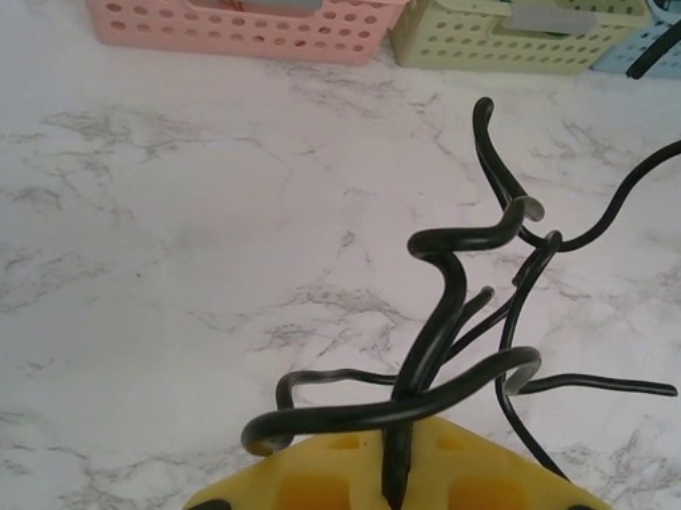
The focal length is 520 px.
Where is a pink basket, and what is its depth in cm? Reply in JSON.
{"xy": [332, 15], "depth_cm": 35.1}
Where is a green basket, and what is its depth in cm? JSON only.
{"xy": [565, 15], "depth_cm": 38.9}
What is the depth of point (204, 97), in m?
0.361
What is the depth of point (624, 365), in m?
0.412
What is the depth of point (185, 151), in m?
0.345
